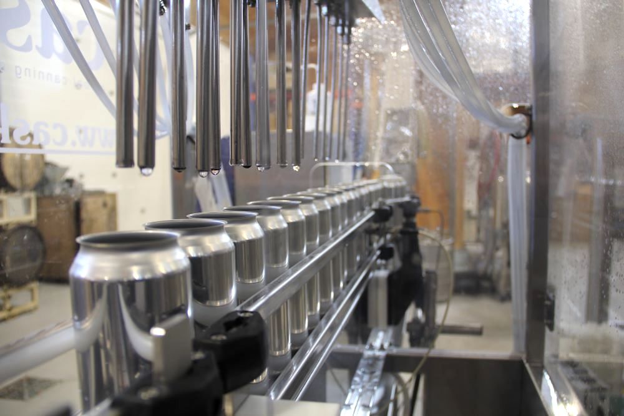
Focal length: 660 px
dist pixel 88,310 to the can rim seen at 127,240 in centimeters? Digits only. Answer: 5.0
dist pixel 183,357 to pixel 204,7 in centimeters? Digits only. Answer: 28.2
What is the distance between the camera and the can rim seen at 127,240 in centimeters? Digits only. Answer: 39.5
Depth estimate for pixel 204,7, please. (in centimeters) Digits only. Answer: 50.5
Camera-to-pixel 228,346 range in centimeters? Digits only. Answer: 37.2
